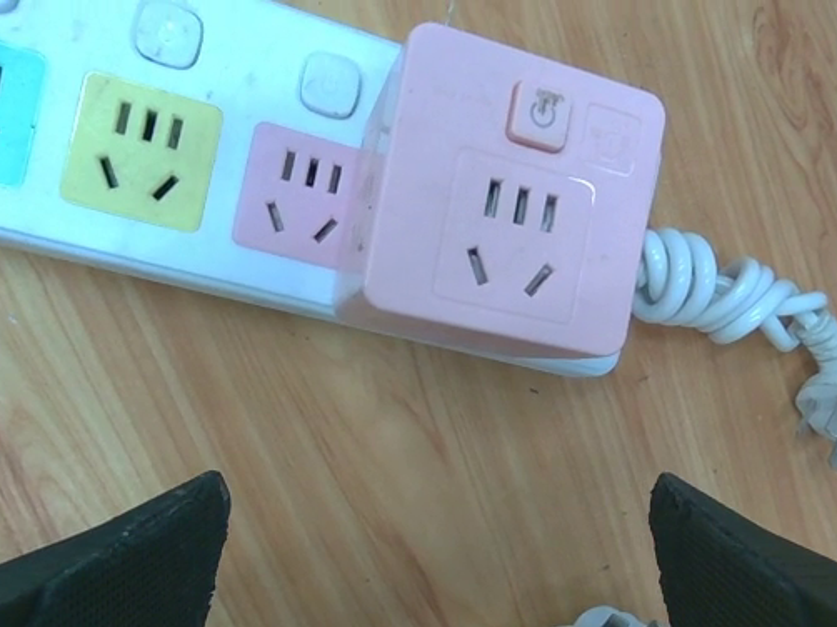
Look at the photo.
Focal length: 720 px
> Scanning the photo from top to bottom, which of the white power strip @ (277, 62) or the pink plug @ (509, 157) would you reach last?
the pink plug
> Seen from the camera, in which direction would pushing the white power strip @ (277, 62) sideways never bring it nearer to the pink plug @ (509, 157): left or right?
left
